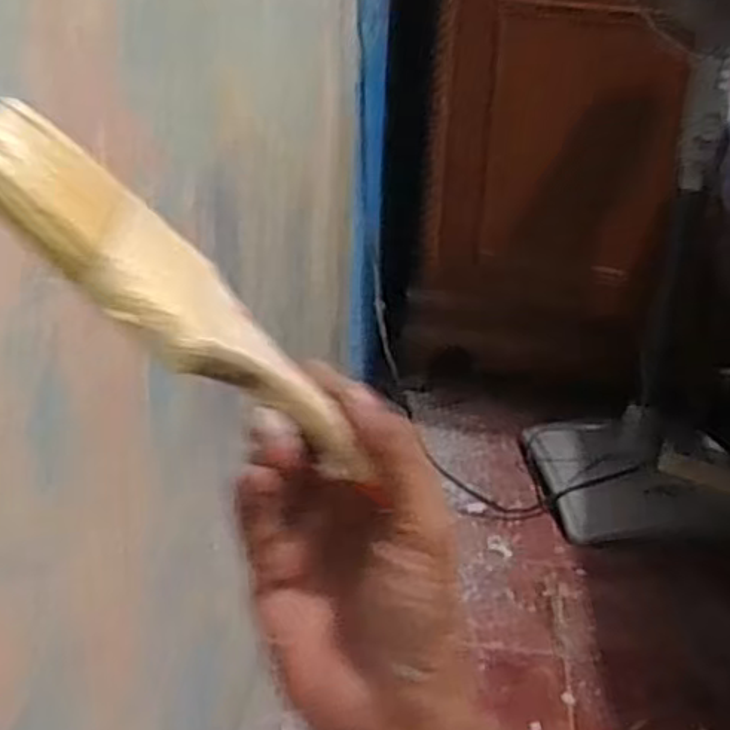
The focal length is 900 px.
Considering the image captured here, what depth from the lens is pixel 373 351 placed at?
160.0 cm

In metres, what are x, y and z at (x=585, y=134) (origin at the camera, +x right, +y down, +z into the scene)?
(0.386, -0.404, 1.527)

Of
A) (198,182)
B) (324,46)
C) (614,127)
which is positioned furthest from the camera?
(614,127)

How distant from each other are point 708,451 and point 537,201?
0.557 meters

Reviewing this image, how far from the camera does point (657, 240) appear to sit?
4.702ft

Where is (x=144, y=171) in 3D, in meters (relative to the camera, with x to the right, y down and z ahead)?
(-0.141, -0.125, 0.585)

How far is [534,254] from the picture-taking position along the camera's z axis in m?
1.713

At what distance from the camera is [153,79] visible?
0.581 meters

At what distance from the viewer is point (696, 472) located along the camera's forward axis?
4.314ft

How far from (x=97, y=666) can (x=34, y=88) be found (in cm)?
36.8

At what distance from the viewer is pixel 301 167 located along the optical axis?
1.059 meters

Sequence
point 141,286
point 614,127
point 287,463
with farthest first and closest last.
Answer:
point 614,127, point 287,463, point 141,286

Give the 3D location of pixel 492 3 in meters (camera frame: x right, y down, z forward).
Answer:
(0.223, -0.634, 1.520)

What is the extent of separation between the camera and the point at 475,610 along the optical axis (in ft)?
4.092

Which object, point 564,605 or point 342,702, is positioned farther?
point 564,605

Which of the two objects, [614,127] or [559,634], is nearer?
[559,634]

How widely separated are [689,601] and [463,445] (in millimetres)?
522

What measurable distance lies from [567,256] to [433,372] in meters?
0.349

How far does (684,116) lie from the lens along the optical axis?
132.5 cm

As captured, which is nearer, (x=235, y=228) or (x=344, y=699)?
(x=344, y=699)

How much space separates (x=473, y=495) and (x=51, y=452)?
3.240ft

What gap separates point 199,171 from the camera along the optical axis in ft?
2.256

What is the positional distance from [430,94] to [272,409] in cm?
140.8
